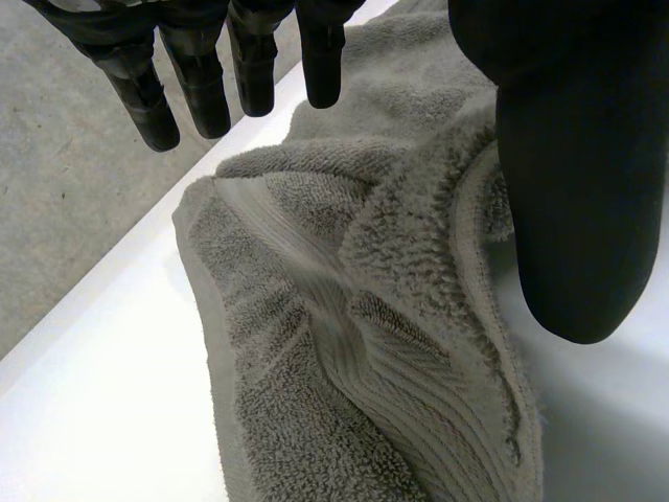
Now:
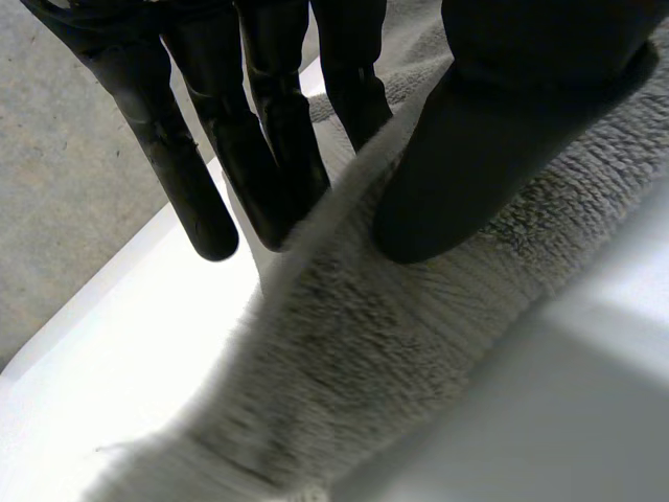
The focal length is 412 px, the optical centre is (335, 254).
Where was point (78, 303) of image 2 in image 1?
[23, 353]
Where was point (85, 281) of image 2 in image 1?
[30, 328]
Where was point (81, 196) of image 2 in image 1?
[23, 240]
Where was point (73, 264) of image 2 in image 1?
[17, 311]
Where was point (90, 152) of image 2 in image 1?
[33, 196]
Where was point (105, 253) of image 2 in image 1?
[51, 297]
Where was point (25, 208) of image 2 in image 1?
out of view
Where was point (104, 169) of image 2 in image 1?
[48, 213]
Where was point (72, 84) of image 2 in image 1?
[11, 128]
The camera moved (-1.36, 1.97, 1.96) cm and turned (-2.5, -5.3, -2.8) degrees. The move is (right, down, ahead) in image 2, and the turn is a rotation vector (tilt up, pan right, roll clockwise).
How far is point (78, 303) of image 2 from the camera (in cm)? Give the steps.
Same point in image 1: (23, 353)
Lens distortion: small
Corrected for the turn = (23, 353) rotated by (2.5, 5.3, 2.8) degrees = (78, 315)
Shift in y = 315 - 303 = 12 px
Pixels from centre = 315 - 254 = 61 px
Depth = (focal length * move down - pixels from centre * move ahead) / shift = (412 * 1.97 - 61 * 1.96) / 12 = (811.64 - 119.56) / 12 = 692.08 / 12 = 57.7 cm
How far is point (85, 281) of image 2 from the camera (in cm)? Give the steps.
Same point in image 1: (30, 328)
Lens distortion: small
Corrected for the turn = (30, 328) rotated by (2.5, 5.3, 2.8) degrees = (84, 293)
Shift in y = 293 - 281 = 12 px
Pixels from centre = 293 - 254 = 39 px
Depth = (focal length * move down - pixels from centre * move ahead) / shift = (412 * 1.97 - 39 * 1.96) / 12 = (811.64 - 76.44) / 12 = 735.2 / 12 = 61.3 cm
